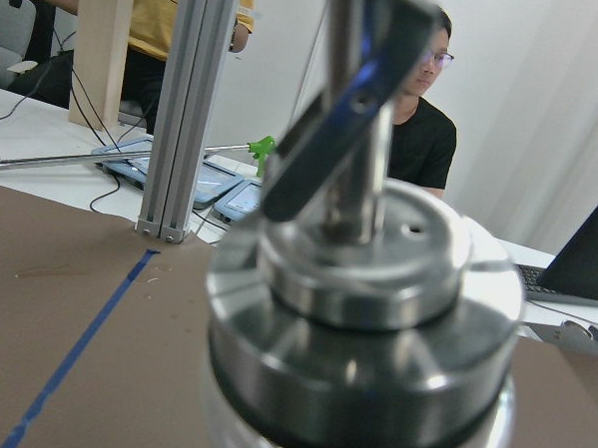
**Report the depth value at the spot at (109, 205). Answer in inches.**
34.8 inches from the camera.

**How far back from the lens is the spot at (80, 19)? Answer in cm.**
Estimated at 114.1 centimetres.

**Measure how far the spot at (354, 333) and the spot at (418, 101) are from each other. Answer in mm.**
Estimated: 1532 millimetres.

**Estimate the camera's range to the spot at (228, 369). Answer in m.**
That's 0.124 metres.

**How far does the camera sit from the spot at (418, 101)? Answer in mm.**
Depth: 1535 millimetres.

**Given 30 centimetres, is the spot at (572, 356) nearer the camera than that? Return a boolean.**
false

